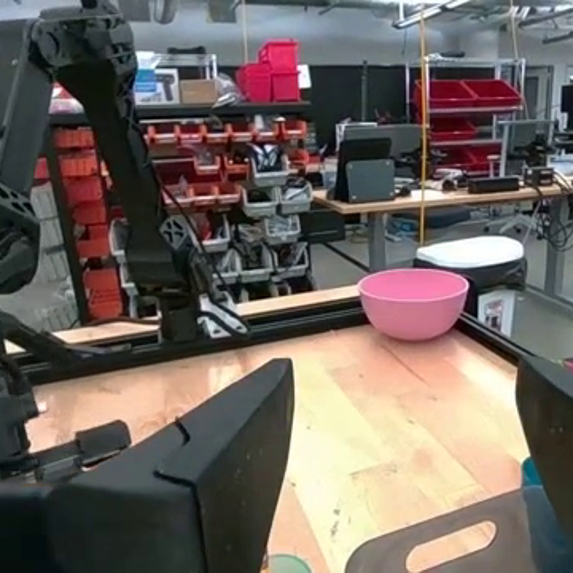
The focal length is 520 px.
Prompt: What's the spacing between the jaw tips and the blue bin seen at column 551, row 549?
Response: 10.3 inches

